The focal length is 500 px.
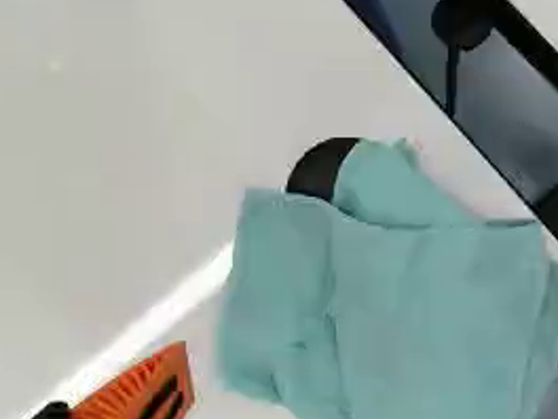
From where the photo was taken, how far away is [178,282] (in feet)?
1.28

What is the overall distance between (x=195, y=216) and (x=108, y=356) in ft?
0.39

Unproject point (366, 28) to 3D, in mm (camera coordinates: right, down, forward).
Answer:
(65, -132, 375)

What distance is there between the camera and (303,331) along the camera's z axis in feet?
1.12

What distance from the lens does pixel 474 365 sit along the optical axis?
31.1 centimetres

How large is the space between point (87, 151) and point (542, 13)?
345mm

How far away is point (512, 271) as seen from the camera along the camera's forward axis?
0.31m

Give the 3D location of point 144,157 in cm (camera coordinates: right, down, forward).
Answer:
(-9.5, -3.7, 40.6)

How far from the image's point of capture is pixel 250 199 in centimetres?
38.2

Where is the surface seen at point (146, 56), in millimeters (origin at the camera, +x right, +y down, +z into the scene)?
(-93, -112, 412)

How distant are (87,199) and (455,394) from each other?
0.30 meters

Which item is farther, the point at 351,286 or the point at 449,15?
the point at 449,15

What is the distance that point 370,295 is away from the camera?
1.026 feet

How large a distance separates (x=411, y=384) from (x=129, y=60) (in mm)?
311

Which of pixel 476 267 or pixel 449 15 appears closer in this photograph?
pixel 476 267

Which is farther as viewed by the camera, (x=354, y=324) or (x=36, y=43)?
(x=36, y=43)

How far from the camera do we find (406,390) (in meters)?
0.31

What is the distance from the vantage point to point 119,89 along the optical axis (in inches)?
16.33

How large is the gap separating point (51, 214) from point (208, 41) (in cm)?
17.3

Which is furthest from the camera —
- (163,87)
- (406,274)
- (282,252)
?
(163,87)

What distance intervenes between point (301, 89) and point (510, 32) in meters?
0.16

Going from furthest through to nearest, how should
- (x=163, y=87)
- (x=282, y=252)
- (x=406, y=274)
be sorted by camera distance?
(x=163, y=87)
(x=282, y=252)
(x=406, y=274)

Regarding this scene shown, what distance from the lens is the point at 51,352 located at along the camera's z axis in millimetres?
408
